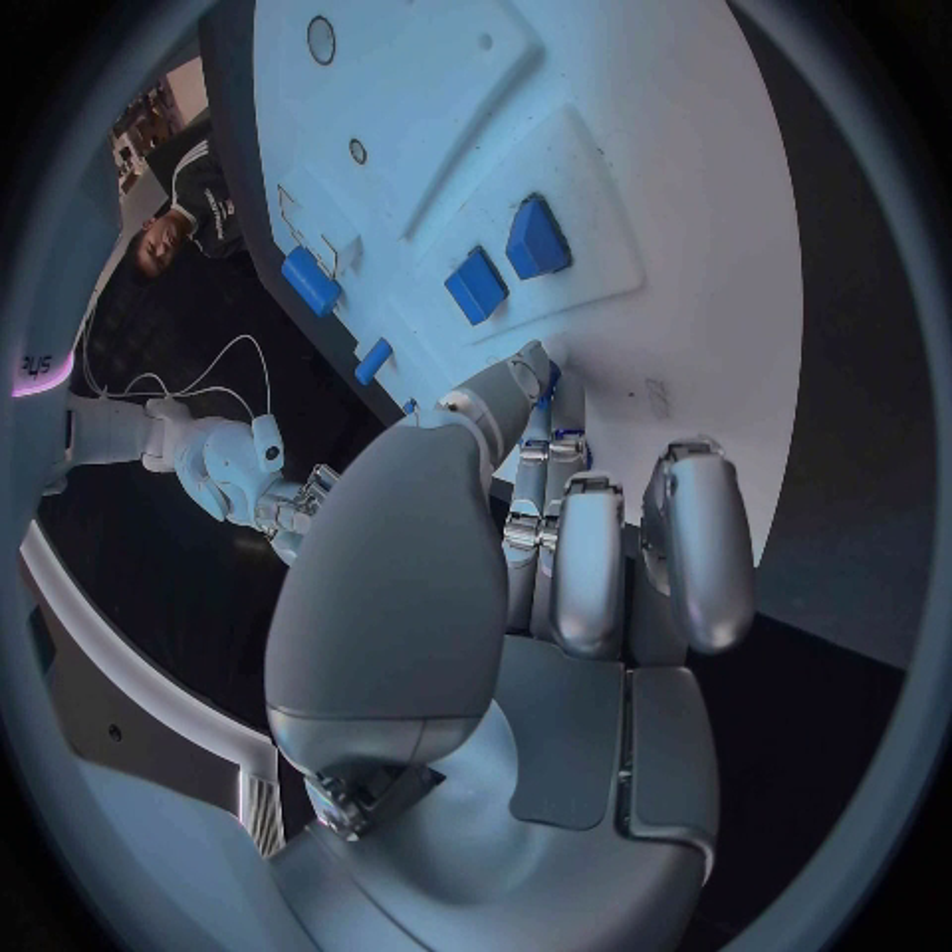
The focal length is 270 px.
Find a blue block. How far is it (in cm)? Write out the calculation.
Pixel: (475, 286)
Opposite edges: (462, 265), (493, 311)
Span in the image = √((493 − 462)² + (311 − 265)²) = 55 px
Physical span ≈ 2.1 cm
Depth = focal length × physical span / span in the image = 270 × 2.1 / 55 = 10.3 cm
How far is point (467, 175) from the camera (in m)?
0.084
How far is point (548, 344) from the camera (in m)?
0.128
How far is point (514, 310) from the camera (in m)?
0.116
